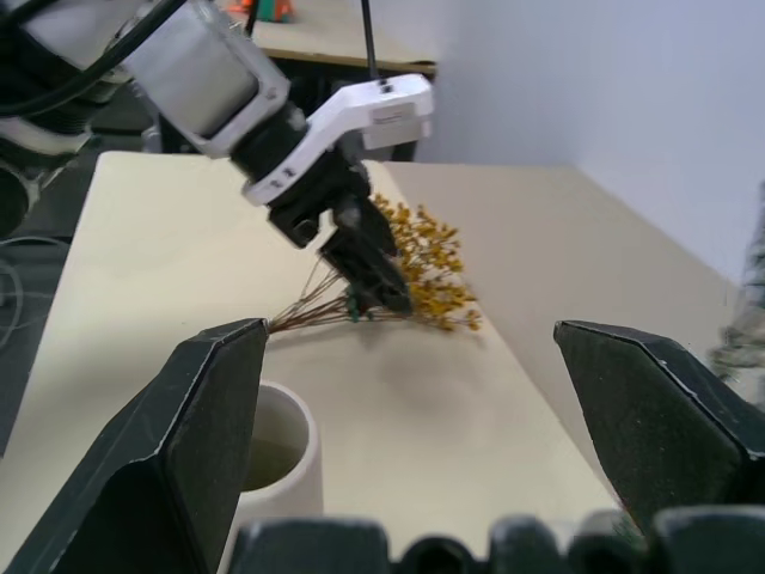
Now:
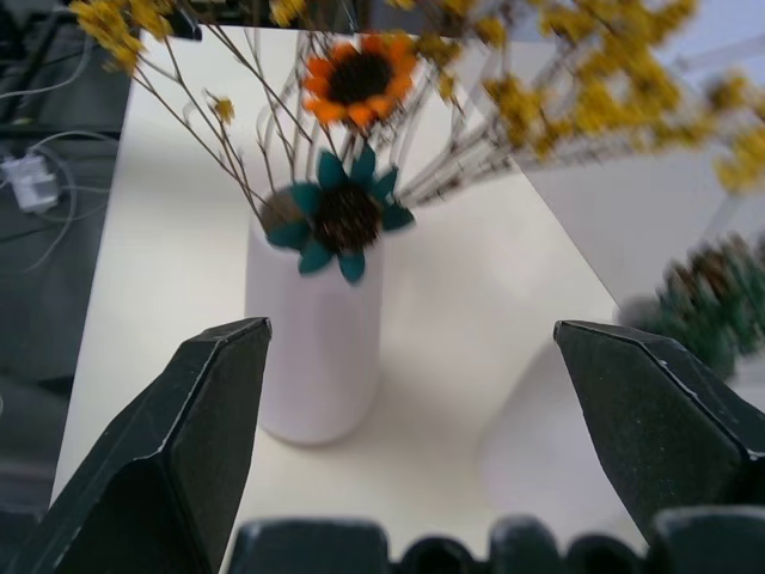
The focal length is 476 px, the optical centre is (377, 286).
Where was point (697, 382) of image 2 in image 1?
on the gripper
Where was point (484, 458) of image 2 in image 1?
out of view
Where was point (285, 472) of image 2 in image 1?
out of view
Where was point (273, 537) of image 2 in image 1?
on the gripper
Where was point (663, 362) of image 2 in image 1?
on the gripper
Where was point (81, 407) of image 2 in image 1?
out of view
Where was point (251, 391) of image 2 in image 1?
on the gripper
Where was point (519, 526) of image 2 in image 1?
on the gripper
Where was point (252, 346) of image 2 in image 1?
on the gripper
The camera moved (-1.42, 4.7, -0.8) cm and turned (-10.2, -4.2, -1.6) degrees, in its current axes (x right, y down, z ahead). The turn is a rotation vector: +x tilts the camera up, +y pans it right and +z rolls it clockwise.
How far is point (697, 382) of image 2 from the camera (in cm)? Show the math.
Match in image 1: it moves with the camera, so can't triangulate
Depth by eye ≈ 6.7 cm
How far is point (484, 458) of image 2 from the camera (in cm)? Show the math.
Match in image 1: out of view, so can't triangulate
Depth by eye ≈ 27.6 cm
